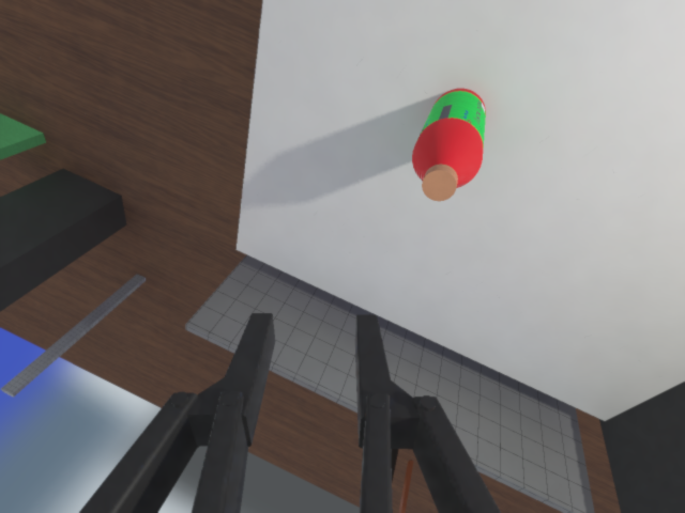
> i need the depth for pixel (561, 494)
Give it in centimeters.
I'd say 68.1 cm.
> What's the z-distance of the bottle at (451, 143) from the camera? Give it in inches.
Looks like 13.1 in.
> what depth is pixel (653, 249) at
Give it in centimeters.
About 48.9 cm from the camera.
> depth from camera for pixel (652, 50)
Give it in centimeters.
About 37.1 cm from the camera.
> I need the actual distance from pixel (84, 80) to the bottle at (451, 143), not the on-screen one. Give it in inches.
Around 81.5 in.
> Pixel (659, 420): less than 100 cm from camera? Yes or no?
Yes.
